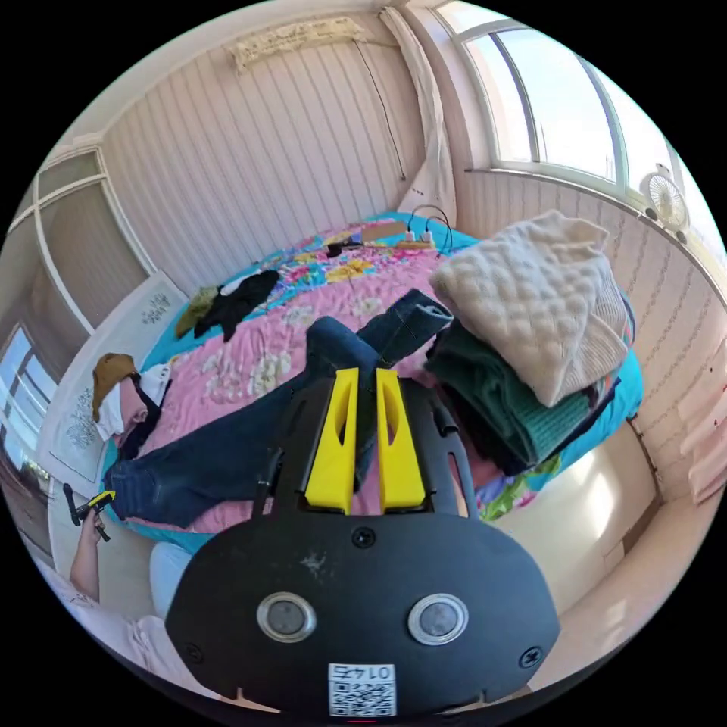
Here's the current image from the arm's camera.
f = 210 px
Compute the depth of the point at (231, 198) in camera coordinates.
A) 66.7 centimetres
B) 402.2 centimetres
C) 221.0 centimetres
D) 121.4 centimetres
D) 121.4 centimetres
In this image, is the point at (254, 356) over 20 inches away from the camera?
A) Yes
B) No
A) Yes
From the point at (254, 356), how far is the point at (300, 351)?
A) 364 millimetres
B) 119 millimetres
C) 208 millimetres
C) 208 millimetres
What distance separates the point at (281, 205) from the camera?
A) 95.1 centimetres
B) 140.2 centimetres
B) 140.2 centimetres
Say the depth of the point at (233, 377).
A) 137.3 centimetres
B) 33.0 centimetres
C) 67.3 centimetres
C) 67.3 centimetres
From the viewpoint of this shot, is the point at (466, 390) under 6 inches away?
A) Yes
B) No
B) No
